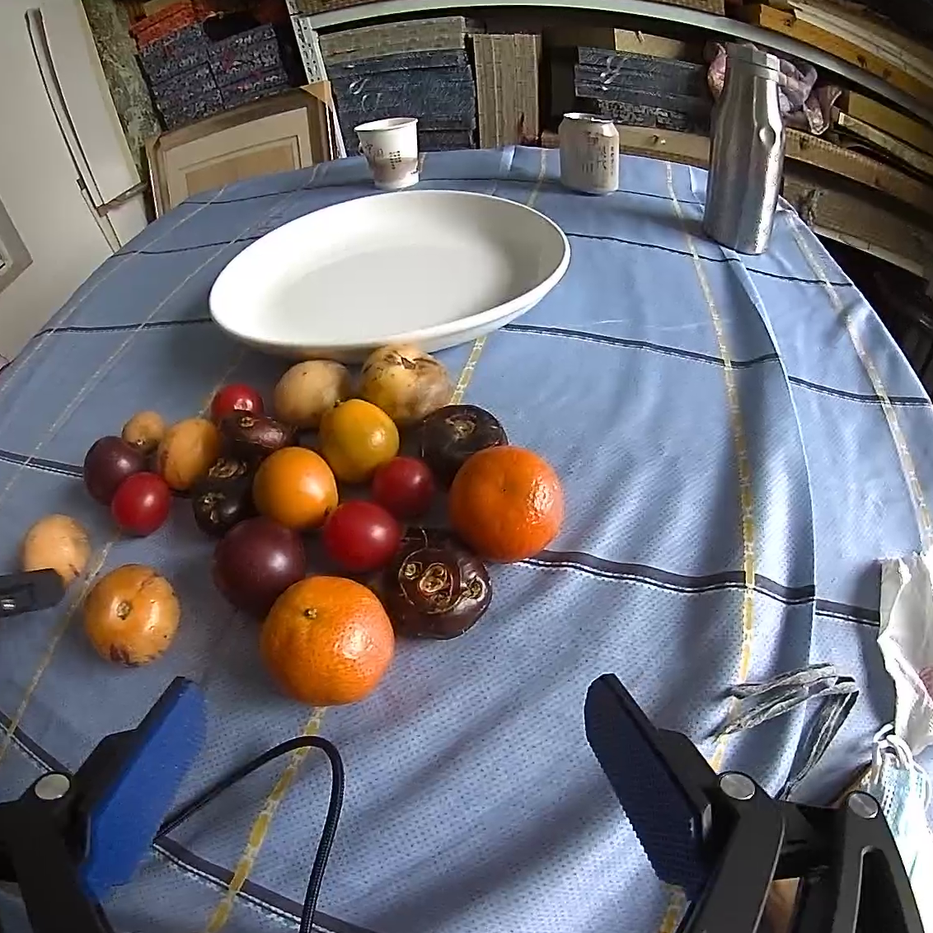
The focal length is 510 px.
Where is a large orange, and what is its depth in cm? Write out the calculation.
Location: (328, 636)
Opposite edges: (298, 699), (357, 582)
Size in pixels = sqrt((357 - 298)**2 + (699 - 582)**2) = 131 px
Actual size ~ 4.5 cm
Depth = focal length * actual size / size in pixels = 510 * 4.5 / 131 = 17.5 cm
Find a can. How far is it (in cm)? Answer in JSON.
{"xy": [589, 142], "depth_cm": 36.8}
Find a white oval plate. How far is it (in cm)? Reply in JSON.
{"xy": [424, 268], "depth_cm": 34.2}
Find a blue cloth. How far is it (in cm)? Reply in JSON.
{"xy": [717, 405], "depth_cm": 23.5}
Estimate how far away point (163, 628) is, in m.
0.194
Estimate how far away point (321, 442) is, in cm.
22.8
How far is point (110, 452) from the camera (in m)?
0.244
